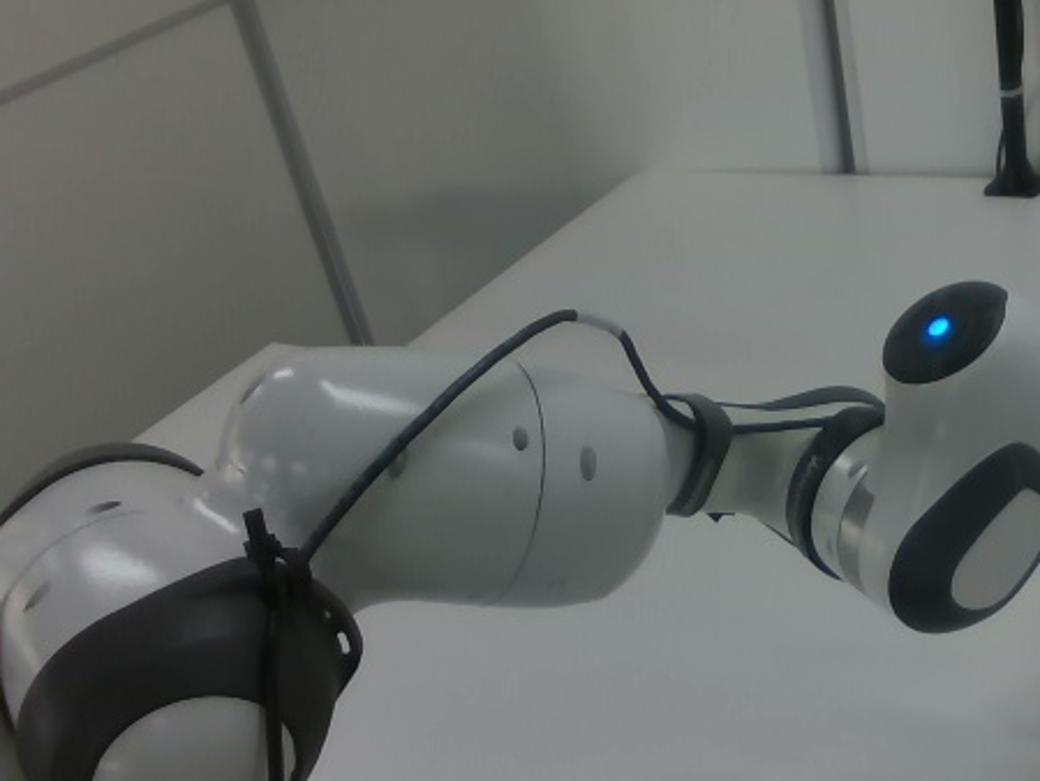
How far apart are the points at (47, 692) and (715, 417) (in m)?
0.369
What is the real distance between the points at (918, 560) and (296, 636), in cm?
32.2
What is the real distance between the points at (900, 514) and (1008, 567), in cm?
6.5
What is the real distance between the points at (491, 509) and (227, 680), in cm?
12.3
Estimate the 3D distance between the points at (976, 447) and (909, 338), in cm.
6.6
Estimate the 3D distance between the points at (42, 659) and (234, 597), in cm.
6.9
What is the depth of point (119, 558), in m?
0.519
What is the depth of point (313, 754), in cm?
52.2
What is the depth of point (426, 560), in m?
0.561
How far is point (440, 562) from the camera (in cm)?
56.4
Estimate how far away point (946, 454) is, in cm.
70.4
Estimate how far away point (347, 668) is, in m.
0.540
